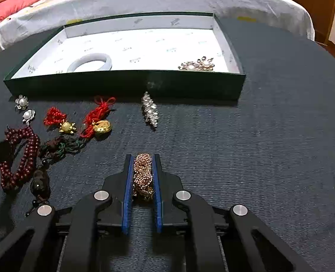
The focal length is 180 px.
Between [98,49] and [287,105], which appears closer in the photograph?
[287,105]

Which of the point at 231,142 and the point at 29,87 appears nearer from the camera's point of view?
the point at 231,142

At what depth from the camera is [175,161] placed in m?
0.15

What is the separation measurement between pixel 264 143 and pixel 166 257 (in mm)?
127

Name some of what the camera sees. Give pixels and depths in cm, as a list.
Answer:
- tray (128, 84): 18.3 cm

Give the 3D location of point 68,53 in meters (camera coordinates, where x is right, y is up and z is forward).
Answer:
(-0.183, 0.152, 0.281)

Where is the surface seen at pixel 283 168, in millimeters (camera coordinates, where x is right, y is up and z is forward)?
(106, -32, 142)

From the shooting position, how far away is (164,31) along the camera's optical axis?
307mm

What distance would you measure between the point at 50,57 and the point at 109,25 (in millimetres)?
140

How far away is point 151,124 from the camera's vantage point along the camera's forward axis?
0.552 feet

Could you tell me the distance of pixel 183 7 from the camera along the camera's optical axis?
17.44 inches

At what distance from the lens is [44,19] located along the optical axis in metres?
0.48

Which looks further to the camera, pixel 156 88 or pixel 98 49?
pixel 98 49

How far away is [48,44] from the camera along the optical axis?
27.6cm

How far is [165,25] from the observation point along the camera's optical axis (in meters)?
0.31

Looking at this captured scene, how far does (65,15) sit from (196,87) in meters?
0.62

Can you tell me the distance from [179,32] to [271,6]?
382mm

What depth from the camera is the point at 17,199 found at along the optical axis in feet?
0.40
